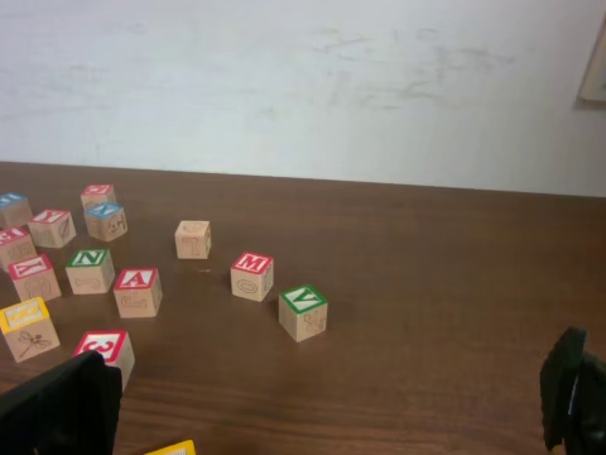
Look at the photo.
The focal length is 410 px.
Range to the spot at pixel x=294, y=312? 326 mm
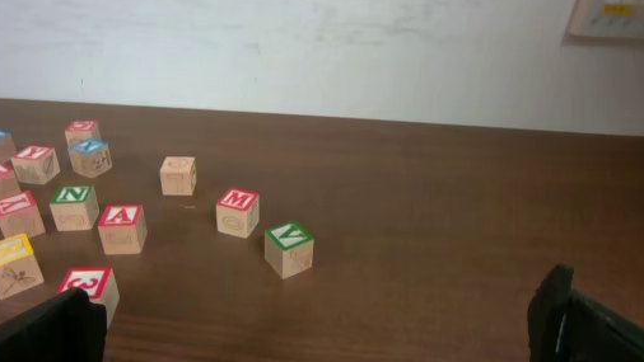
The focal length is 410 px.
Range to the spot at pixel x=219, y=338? 285 mm
